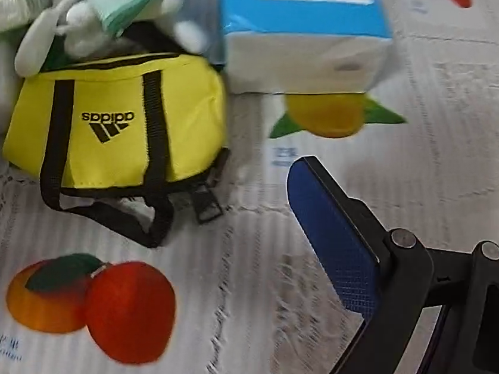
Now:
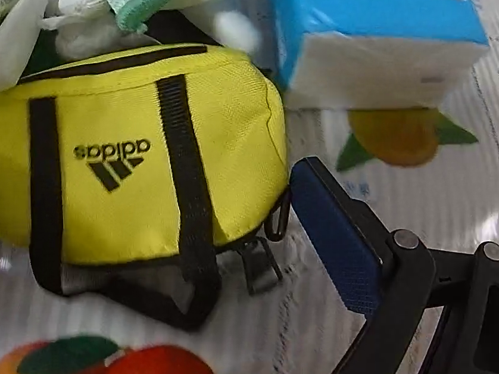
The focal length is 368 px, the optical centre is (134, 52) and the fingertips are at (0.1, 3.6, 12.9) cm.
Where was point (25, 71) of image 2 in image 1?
[44, 63]
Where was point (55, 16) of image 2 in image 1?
[63, 25]
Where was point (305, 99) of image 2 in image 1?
[247, 84]
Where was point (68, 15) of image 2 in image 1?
[72, 25]
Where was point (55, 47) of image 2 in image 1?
[64, 47]
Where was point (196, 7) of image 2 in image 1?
[159, 18]
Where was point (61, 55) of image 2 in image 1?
[68, 53]
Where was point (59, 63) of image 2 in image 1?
[72, 61]
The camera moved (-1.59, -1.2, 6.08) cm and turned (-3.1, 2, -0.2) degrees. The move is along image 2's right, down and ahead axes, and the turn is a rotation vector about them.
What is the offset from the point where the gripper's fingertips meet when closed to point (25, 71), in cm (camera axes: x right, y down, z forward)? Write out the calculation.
In image 1: (44, 63)
Lens distortion: small
Without the rotation = (44, 63) rotated by (3.1, -2, 0.2) degrees = (30, 43)
Disparity in y = 43 - 71 = -28 px
Pixels from centre = 43 - 52 = -9 px
Depth = (focal length × move down - pixels from centre × move ahead) / disparity = (368 × (-1.2) - (-9) × 6.08) / (-28) = (-441.6 - (-54.72)) / (-28) = -386.88 / (-28) = 13.8 cm
Right of the camera = (x - centre x) × depth / focal length = (25 - 134) × 13.8 / 368 = -4.1 cm
Down from the camera = (y - centre y) × depth / focal length = (71 - 52) × 13.8 / 368 = 0.7 cm
Offset = (right, down, depth) - fingertips = (-4.1, 0.7, 13.8) - (0.1, 3.6, 12.9) = (-4.2, -2.9, 0.9) cm
Between the fingers? no
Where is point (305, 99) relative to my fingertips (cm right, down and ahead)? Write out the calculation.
In image 1: (247, 84)
Lens distortion: too large to triangulate
Depth by eye ≈ 13.6 cm
Right of the camera ≈ 6.9 cm
Down from the camera ≈ 1.9 cm
Offset = (right, down, depth) - fingertips = (6.9, 1.9, 13.6) - (0.1, 3.6, 12.9) = (6.8, -1.7, 0.7) cm
Between the fingers? no
